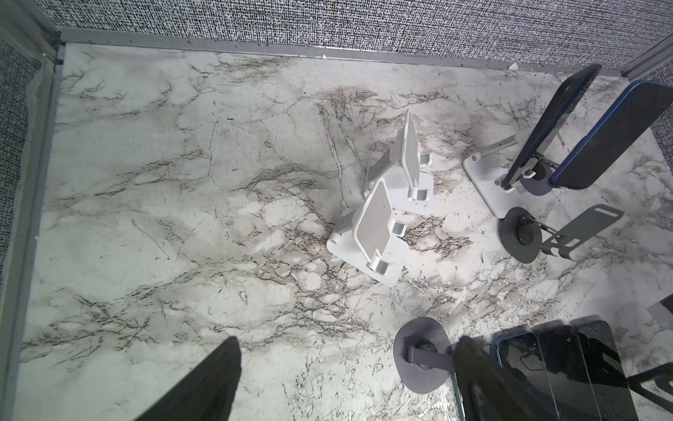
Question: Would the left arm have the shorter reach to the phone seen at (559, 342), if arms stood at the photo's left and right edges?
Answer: No

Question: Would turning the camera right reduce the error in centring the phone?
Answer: Yes

